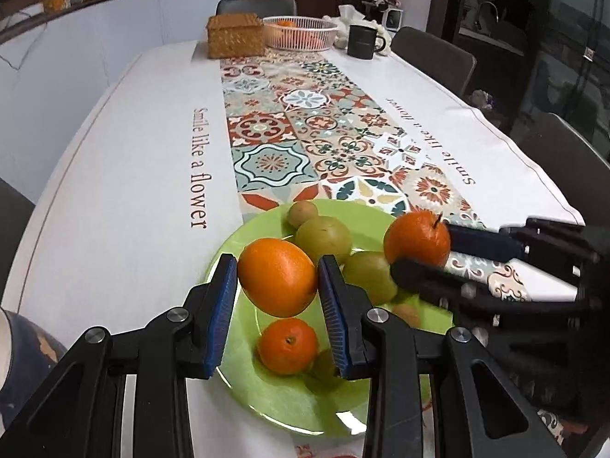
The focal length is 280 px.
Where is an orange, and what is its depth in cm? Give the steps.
Pixel: (276, 275)
Edge pixels: (251, 301), (302, 251)
Apparent size = sqrt((302 - 251)^2 + (301 - 251)^2) = 71 px
Physical size: about 3.0 cm
Depth = focal length * physical size / apparent size = 280 * 3.0 / 71 = 11.8 cm
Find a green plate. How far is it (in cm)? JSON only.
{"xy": [302, 405], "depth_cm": 15.2}
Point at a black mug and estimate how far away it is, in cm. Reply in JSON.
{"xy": [361, 44], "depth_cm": 73.1}
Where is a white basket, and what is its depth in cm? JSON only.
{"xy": [312, 33], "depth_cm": 74.8}
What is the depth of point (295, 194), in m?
0.327
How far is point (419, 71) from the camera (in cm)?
73.5
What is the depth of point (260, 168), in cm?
35.9
